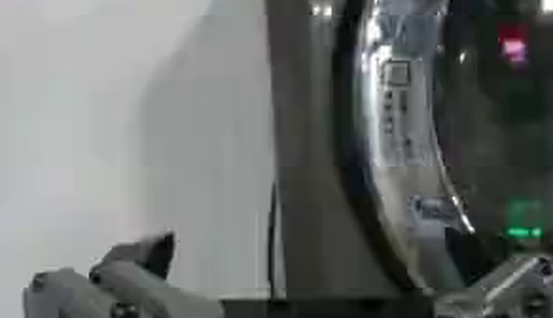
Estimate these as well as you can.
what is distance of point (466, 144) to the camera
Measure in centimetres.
62 cm.

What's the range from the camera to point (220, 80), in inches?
50 in.

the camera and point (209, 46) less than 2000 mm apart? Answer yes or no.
Yes.

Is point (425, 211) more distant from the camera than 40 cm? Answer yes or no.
Yes.

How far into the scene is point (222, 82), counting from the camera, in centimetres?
127 cm.

